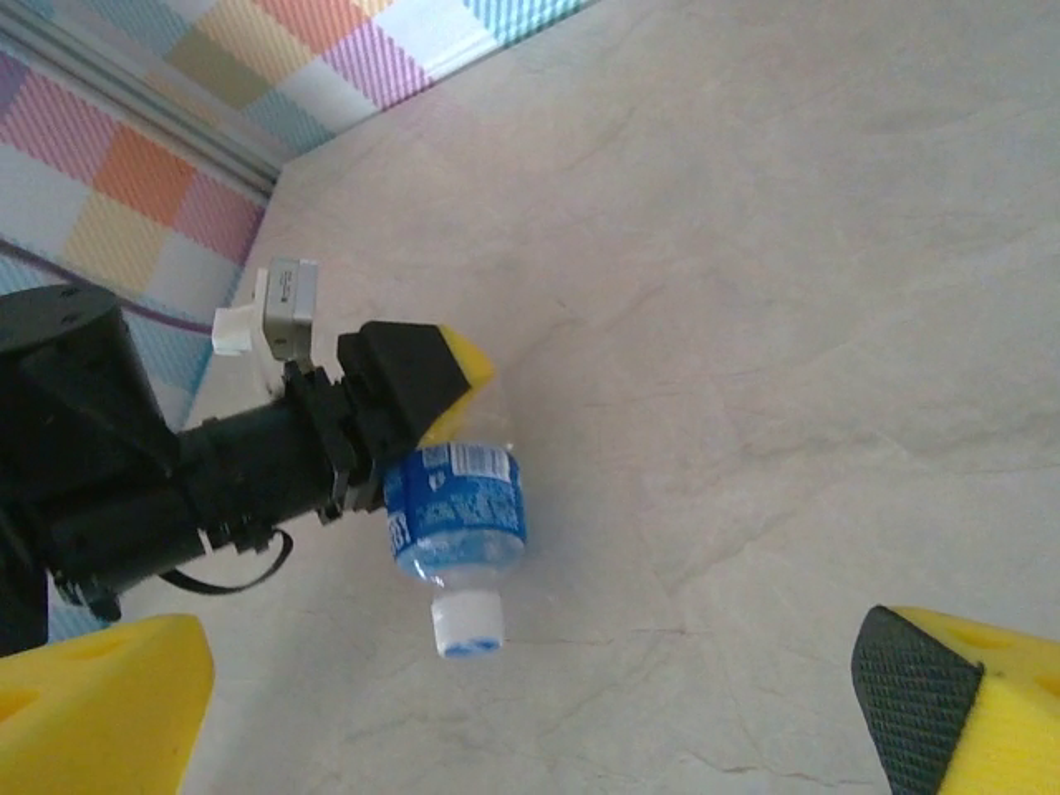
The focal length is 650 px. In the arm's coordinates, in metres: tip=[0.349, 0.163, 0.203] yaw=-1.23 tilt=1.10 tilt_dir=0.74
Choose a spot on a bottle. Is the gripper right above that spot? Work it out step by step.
Bottle: at (454, 496)
Where the gripper would land: (869, 708)
Error right in the image ≈ -0.134 m
Error up in the image ≈ 0.090 m
Image right, in the arm's axes = (cos(yaw), sin(yaw)) = (cos(-1.23), sin(-1.23)) = (0.334, -0.942)
Image up, in the arm's axes = (-sin(yaw), cos(yaw)) = (0.942, 0.334)
Move = error right × image right + error up × image up = -0.134 × (0.334, -0.942) + 0.090 × (0.942, 0.334) = (0.040, 0.156) m
Target = tip + move = (0.349, 0.163) + (0.040, 0.156) = (0.389, 0.319) m
Length of the move = √(0.040² + 0.156²) = 0.161 m
Lined up (within 0.02 m)? 0.161 ≥ 0.02, so no
